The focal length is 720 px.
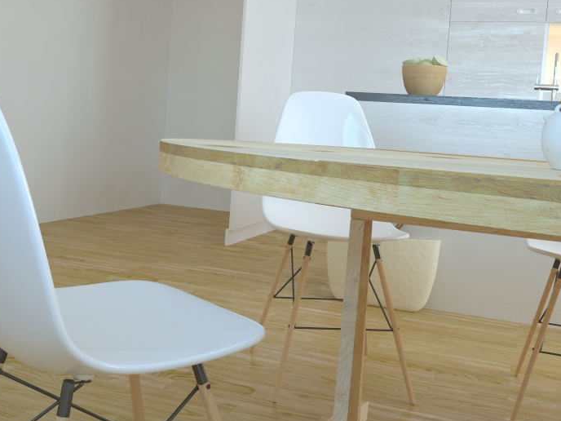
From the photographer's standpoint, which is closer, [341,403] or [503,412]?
[341,403]

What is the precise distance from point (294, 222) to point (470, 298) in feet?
4.05

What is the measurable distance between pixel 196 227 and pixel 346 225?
115 inches

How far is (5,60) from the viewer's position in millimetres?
4314

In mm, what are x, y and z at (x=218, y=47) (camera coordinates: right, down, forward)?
(-537, -1402, 6124)

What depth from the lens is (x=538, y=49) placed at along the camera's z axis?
4737mm

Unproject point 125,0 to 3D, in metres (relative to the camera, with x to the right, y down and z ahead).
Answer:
(-1.21, -1.65, 5.51)

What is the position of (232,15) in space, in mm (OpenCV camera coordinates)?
(-406, -1660, 6052)

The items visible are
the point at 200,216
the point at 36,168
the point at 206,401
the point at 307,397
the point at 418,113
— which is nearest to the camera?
the point at 206,401

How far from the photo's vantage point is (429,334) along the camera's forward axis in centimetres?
289

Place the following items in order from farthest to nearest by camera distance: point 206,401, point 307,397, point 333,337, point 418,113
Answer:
point 418,113, point 333,337, point 307,397, point 206,401

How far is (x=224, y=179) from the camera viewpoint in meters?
1.26

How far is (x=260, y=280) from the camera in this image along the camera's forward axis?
362cm

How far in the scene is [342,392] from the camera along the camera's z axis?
1.60 metres

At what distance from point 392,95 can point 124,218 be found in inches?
108

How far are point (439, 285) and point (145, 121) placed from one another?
136 inches

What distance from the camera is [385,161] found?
121cm

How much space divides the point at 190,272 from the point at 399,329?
3.89ft

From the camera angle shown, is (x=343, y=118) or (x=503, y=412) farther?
(x=343, y=118)

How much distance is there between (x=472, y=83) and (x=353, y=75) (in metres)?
0.82

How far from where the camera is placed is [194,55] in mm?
6202

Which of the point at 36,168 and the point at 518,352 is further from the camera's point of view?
the point at 36,168

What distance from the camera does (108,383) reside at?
2.10 metres
